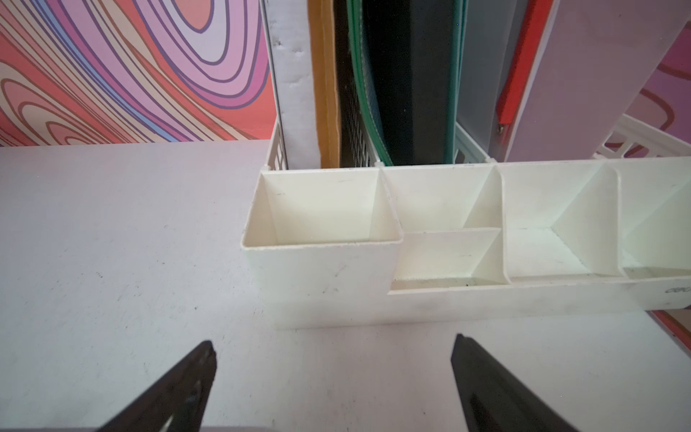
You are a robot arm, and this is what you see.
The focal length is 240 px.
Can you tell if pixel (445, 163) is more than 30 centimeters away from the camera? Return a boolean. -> False
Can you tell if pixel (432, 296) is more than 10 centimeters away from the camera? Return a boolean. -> True
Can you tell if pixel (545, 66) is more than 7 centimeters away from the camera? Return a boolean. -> True
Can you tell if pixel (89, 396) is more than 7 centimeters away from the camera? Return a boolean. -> True
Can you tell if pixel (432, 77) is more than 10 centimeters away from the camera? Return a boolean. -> True
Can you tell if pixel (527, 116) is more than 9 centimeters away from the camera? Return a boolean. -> True
